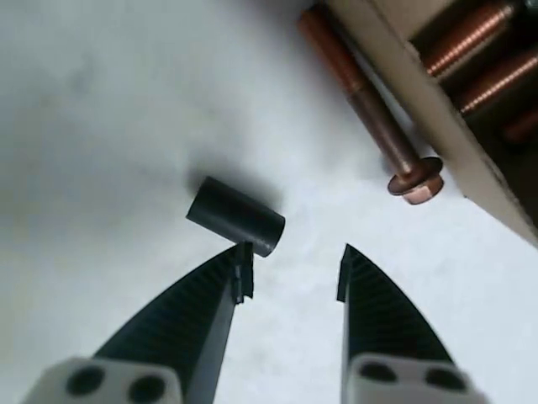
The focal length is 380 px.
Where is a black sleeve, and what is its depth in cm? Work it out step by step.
Location: (235, 216)
Edges: (196, 196), (280, 238)
Apparent size = √((280 − 196)² + (238 − 196)²) = 94 px
Actual size ≈ 3.3 cm
Depth = focal length × actual size ÷ apparent size = 380 × 3.3 ÷ 94 = 13.3 cm
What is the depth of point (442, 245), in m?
0.15
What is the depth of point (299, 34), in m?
0.12
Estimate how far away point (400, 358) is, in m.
0.08
